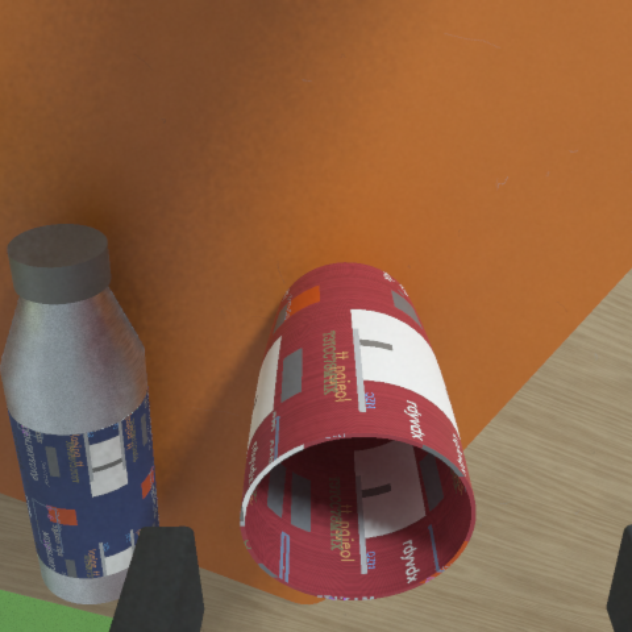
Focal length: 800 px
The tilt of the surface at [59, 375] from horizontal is 21°.
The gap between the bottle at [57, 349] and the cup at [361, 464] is 4.2 cm.
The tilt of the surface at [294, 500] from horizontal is 88°.
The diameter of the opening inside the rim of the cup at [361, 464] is 6.1 cm.
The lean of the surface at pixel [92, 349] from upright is 48°.
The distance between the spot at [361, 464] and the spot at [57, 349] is 10.8 cm.
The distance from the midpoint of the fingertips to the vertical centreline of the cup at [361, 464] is 4.7 cm.
